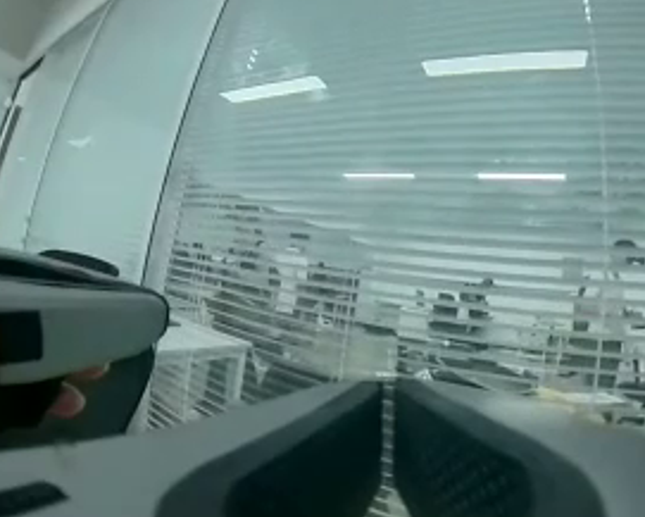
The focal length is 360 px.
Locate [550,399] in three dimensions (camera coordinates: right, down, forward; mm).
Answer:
(281, 189, 392)

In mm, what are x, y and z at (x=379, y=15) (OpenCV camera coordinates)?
(99, -473, 597)

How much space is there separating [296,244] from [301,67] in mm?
370

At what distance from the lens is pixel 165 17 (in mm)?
1080

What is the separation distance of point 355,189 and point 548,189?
0.982 ft

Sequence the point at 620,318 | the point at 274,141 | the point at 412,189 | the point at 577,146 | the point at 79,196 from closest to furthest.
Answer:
the point at 620,318 < the point at 577,146 < the point at 412,189 < the point at 274,141 < the point at 79,196

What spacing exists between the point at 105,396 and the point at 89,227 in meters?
0.57

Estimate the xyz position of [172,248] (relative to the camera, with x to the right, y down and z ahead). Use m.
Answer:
(-0.346, -0.017, 0.822)

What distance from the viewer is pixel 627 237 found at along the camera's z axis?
35.0 cm

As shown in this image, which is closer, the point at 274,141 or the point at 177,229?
the point at 274,141

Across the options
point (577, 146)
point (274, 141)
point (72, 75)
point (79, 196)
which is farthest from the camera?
point (72, 75)

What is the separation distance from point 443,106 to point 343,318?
373mm

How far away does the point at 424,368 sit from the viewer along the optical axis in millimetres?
491

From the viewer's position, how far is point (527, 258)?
16.66 inches

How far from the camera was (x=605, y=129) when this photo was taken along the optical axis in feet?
1.21

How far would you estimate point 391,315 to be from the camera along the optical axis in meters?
0.53

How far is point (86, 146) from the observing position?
1.20m

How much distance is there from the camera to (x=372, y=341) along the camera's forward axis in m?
0.54

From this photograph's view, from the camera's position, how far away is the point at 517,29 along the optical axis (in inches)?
17.56

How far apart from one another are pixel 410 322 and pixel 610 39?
529 millimetres

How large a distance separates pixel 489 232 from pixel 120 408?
78.6 centimetres

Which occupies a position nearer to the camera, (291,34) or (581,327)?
(581,327)

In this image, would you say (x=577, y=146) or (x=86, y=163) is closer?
(x=577, y=146)
